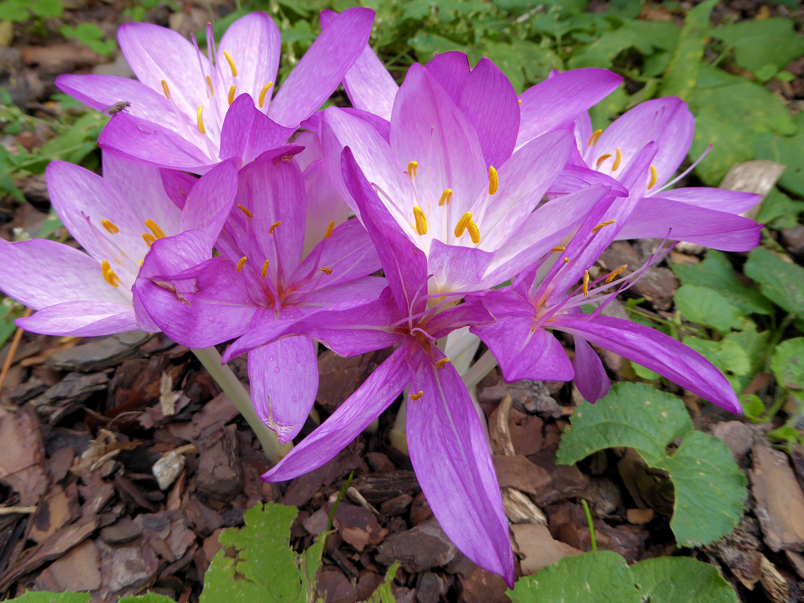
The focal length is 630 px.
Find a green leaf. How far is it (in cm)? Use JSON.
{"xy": [651, 440], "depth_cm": 22.5}
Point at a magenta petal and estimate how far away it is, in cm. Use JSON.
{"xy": [458, 466], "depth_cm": 15.9}
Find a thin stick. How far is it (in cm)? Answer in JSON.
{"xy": [7, 363], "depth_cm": 28.5}
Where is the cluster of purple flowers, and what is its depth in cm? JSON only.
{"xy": [417, 220], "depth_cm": 17.7}
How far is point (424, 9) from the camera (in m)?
0.375
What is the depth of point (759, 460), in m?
0.241
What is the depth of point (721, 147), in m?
0.351
